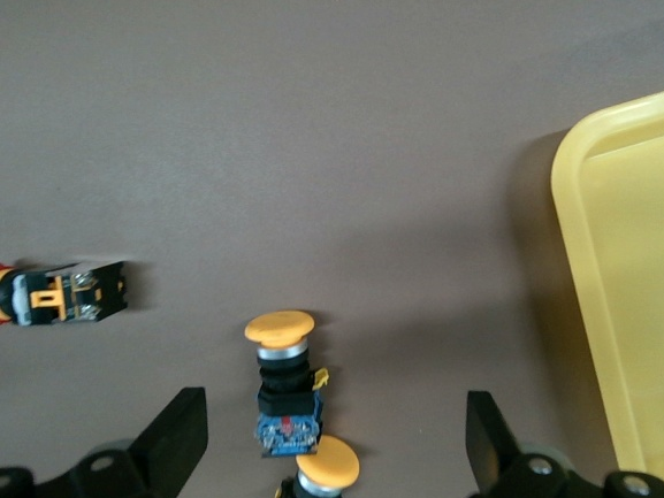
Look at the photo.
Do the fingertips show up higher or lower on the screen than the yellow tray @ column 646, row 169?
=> lower
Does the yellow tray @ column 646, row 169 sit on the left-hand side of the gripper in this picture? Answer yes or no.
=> no
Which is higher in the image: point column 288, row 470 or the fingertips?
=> the fingertips
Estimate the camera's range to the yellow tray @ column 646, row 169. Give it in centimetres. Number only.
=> 26.1
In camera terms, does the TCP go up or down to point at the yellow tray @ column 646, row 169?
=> up
